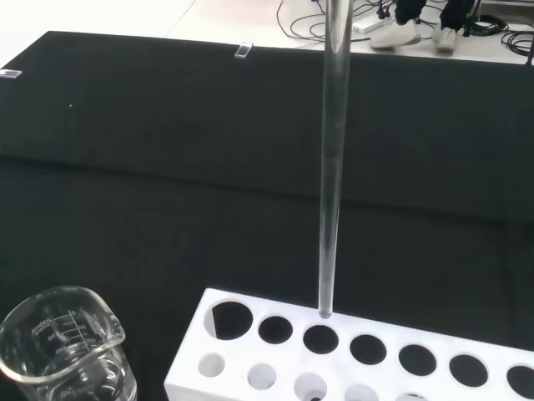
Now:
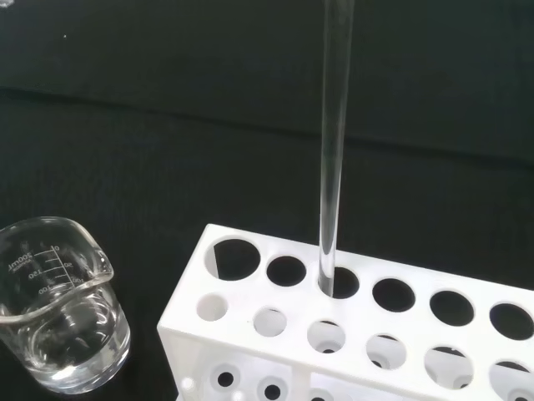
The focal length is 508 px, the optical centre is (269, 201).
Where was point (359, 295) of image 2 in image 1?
[338, 350]
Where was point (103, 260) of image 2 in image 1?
[115, 324]
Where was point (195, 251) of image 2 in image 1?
[196, 314]
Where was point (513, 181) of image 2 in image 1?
[480, 236]
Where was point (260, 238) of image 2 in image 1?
[253, 300]
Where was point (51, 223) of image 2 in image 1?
[70, 292]
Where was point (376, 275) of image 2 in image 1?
[353, 332]
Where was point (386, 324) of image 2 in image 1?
[361, 376]
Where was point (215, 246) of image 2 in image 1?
[213, 309]
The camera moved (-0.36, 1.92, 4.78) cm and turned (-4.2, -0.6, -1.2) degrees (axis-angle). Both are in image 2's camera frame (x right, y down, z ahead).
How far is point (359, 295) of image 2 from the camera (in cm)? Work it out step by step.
Match in image 1: (338, 350)
Lens distortion: small
Without the rotation = (338, 350) rotated by (4.2, 0.6, 1.2) degrees = (339, 312)
Shift in x = 339 - 359 = -20 px
Pixels from centre = 339 - 269 = 70 px
Depth = (focal length * move right - pixels from centre * move ahead) / shift = (508 * (-0.36) - 70 * 4.78) / (-20) = (-182.88 - 334.6) / (-20) = -517.48 / (-20) = 25.9 cm
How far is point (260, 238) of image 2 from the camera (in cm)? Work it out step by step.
Match in image 1: (253, 300)
Lens distortion: small
Without the rotation = (253, 300) rotated by (4.2, 0.6, 1.2) degrees = (257, 262)
Shift in y = 262 - 238 = 24 px
Pixels from centre = 262 - 201 = 61 px
Depth = (focal length * move down - pixels from centre * move ahead) / shift = (508 * 1.92 - 61 * 4.78) / 24 = (975.36 - 291.58) / 24 = 683.78 / 24 = 28.5 cm
